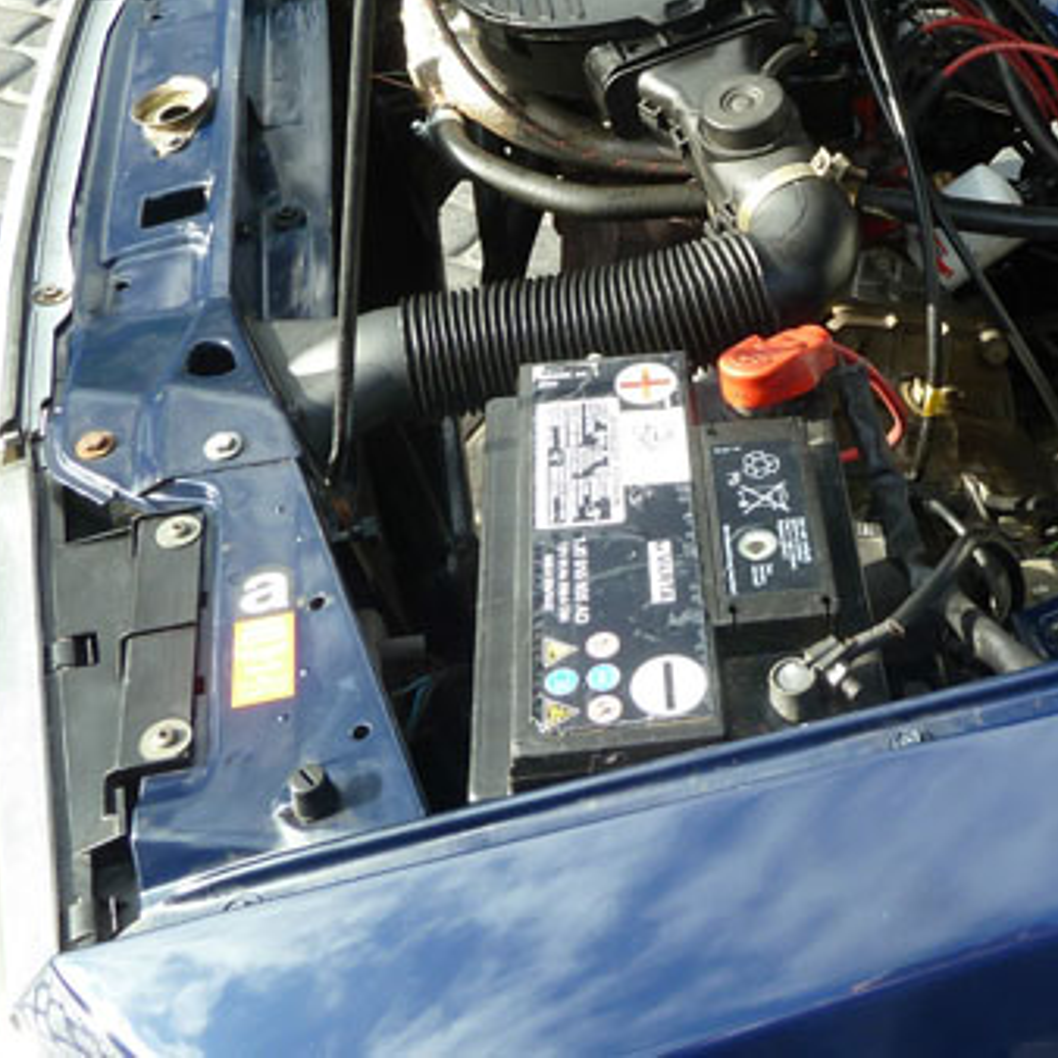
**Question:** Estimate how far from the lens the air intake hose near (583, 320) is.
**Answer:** roughly 55.0 inches

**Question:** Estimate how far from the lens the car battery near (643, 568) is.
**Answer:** roughly 47.8 inches

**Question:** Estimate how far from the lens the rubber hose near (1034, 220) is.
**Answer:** roughly 61.0 inches

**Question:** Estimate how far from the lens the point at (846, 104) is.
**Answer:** roughly 65.0 inches

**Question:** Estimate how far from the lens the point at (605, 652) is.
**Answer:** roughly 46.4 inches

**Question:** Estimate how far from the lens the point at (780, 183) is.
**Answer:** roughly 57.1 inches

